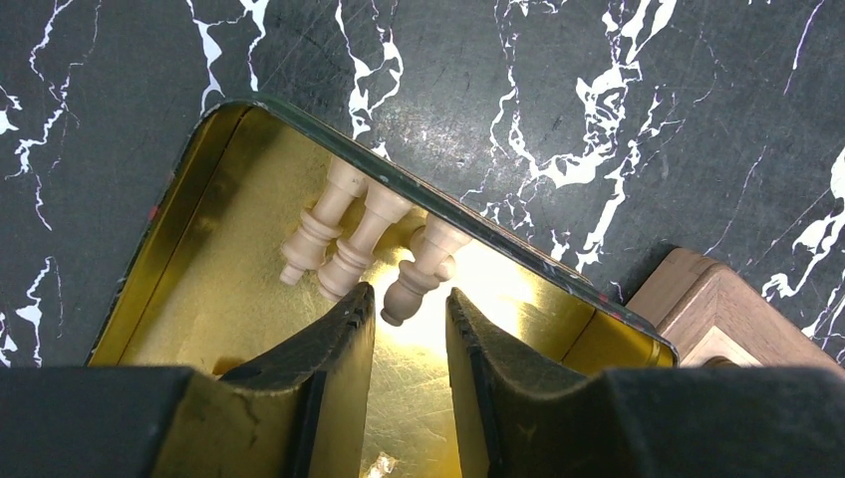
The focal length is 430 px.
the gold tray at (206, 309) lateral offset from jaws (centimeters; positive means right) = -7.9
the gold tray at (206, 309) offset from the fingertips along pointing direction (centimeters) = 0.5
